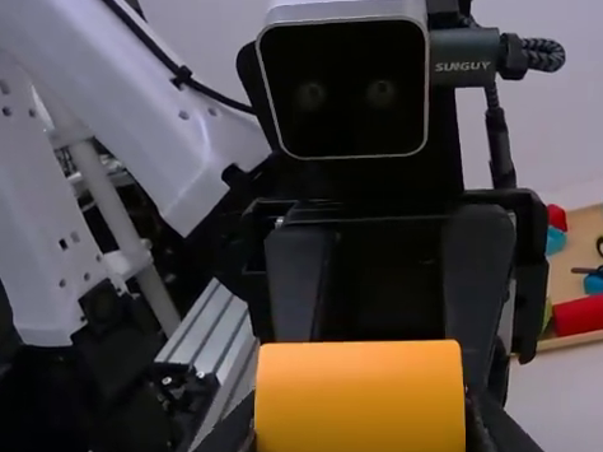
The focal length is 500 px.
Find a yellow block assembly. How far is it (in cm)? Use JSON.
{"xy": [361, 420], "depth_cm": 7.7}
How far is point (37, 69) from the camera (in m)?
0.256
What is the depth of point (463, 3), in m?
0.139
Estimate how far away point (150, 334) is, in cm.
41.3
